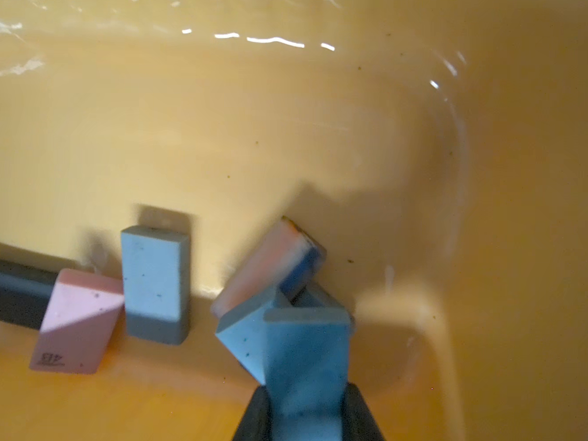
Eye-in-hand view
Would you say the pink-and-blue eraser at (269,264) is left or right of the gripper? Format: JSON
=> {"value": "left"}
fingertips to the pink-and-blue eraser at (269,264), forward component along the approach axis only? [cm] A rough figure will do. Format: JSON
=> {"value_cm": 3}
